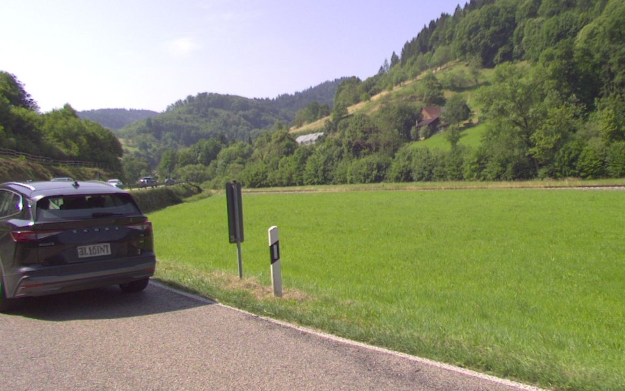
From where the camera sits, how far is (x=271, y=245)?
7.22m

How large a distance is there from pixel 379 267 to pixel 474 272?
3.99 metres

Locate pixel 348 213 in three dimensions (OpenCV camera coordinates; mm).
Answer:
(3255, 1519, 47539)

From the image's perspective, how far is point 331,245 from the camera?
28396mm

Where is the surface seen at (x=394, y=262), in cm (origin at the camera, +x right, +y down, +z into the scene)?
(331, 260, 2127)

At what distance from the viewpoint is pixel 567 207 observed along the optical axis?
120ft

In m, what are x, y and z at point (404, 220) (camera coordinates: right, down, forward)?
(6.39, 1.64, 36.47)

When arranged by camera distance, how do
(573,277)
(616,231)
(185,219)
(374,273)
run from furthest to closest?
(616,231) → (374,273) → (573,277) → (185,219)

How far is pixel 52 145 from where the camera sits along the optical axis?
8112cm

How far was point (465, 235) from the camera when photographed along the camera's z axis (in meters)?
27.0

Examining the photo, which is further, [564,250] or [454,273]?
[564,250]

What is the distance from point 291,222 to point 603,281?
30.4 meters

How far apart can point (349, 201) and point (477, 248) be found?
4101cm

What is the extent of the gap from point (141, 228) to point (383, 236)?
24.9 m

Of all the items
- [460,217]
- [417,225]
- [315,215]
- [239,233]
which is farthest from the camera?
[315,215]

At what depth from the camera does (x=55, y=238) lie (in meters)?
5.75

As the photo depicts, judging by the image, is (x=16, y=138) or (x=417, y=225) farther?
(x=16, y=138)

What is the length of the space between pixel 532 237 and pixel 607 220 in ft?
24.2

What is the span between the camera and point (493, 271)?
1696 centimetres

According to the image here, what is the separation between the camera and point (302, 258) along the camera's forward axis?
934 inches

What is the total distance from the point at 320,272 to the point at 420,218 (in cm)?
1840

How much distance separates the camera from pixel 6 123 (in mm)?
75572

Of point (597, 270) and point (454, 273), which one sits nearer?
point (597, 270)
